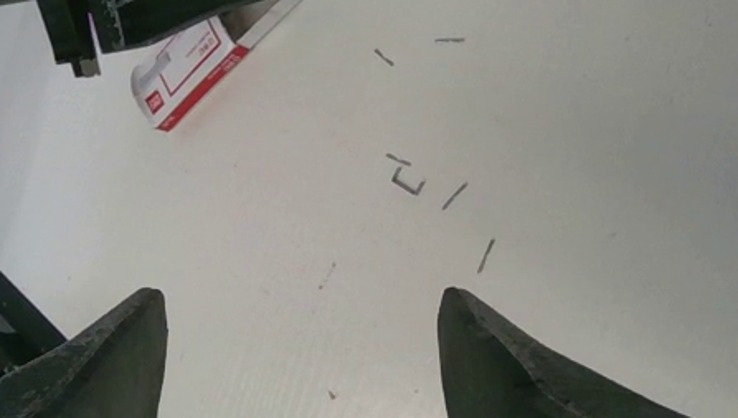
Along the viewing axis, the spot at (203,76) lies beyond the spot at (590,32) by 0.11 metres.
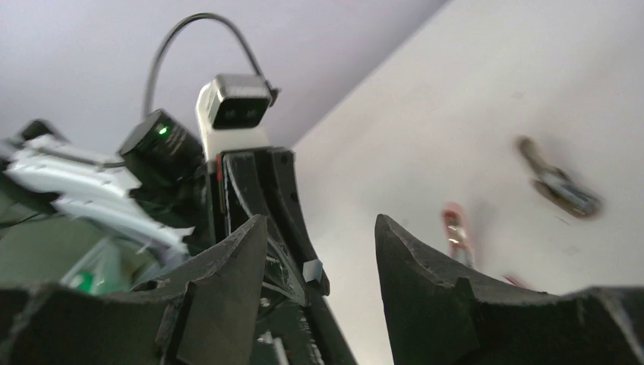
Along the viewing axis, the spot at (156,90) lies beyond the spot at (540,224) by 0.31 metres.
